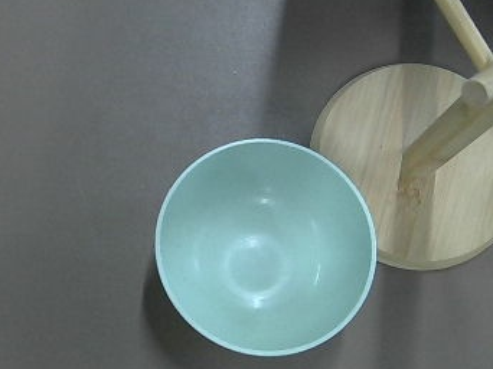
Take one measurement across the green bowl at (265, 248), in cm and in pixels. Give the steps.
Real size ≈ 13.4 cm
Edge pixels: (154, 247), (375, 247)
Size in pixels = 375 − 154 = 221 px
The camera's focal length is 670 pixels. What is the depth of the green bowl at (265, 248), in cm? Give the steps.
Depth = focal length × real size ÷ size in pixels = 670 × 13.4 ÷ 221 = 40.6 cm
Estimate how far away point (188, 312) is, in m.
0.394
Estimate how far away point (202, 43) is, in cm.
49.4
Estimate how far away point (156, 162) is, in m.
0.473
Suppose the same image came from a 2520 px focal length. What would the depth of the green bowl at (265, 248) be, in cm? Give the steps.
Depth = focal length × real size ÷ size in pixels = 2520 × 13.4 ÷ 221 = 152.8 cm
